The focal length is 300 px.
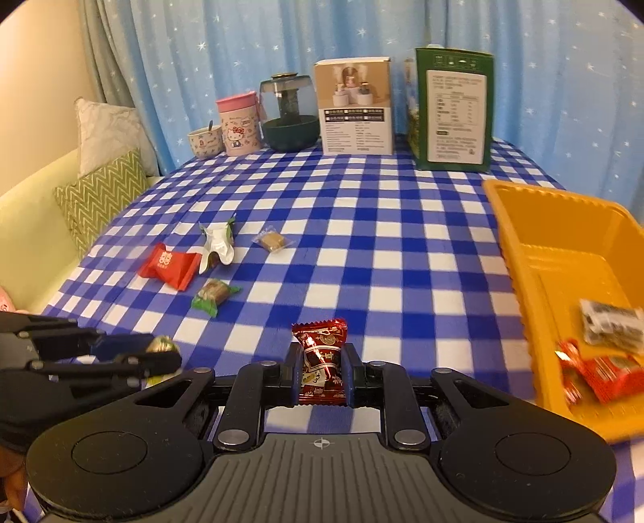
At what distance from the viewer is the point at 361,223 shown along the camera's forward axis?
1.130ft

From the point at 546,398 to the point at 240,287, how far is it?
0.872 ft

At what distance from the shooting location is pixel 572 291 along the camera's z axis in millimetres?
224

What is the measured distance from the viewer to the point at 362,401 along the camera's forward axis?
0.294ft

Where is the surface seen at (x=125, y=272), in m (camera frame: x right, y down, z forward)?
(-0.253, -0.008, 0.331)

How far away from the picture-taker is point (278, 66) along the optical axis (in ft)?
2.375

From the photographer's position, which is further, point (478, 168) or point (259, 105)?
point (259, 105)

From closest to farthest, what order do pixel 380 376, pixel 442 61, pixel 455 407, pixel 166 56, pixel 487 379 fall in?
pixel 455 407
pixel 380 376
pixel 487 379
pixel 442 61
pixel 166 56

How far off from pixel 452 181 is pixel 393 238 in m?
0.183

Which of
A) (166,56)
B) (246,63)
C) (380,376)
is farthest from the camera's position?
(166,56)

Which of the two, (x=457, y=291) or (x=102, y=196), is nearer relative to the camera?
(x=457, y=291)

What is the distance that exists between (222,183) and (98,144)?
3.104 feet

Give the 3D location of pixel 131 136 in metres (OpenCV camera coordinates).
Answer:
(-0.847, -0.636, 1.038)

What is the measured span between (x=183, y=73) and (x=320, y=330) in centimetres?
124.1

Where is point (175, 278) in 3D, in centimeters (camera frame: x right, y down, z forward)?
(-15.4, 0.0, 29.2)

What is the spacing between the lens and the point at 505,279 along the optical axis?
0.824 feet

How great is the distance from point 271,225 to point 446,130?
0.989 feet

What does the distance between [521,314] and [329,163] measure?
402 mm

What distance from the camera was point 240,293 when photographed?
28.1 centimetres

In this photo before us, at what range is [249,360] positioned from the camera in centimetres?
22.3

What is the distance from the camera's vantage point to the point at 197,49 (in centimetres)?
74.9

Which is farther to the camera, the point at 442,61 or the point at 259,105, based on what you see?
the point at 259,105

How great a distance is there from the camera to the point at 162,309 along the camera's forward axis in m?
0.276
